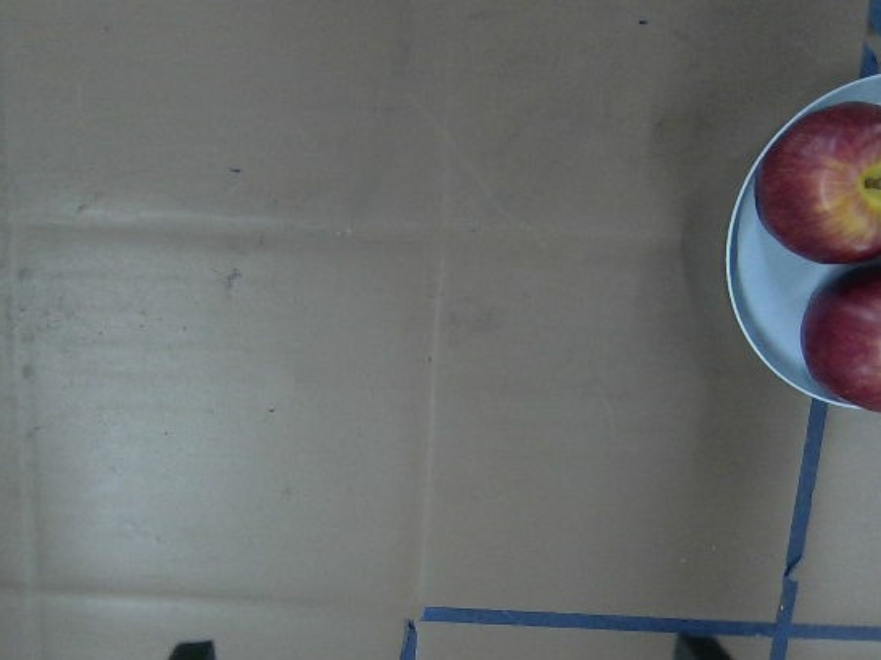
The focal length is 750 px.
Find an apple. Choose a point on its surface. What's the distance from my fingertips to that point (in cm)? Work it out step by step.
Where the fingertips would meet: pixel (440, 657), depth ≈ 16.0 cm
Apple: pixel (827, 176), depth ≈ 35.4 cm
Forward = object depth − fingertip depth = 35.4 − 16.0 = 19.4 cm
Right of the fingertips ≈ 19.9 cm
Down from the fingertips ≈ -15.9 cm
Distance = √(forward² + right² + down²) = √(19.4² + 19.9² + (-15.9)²) = 32.0 cm
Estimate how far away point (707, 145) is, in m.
0.418
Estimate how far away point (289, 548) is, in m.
0.468
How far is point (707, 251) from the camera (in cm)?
42.9
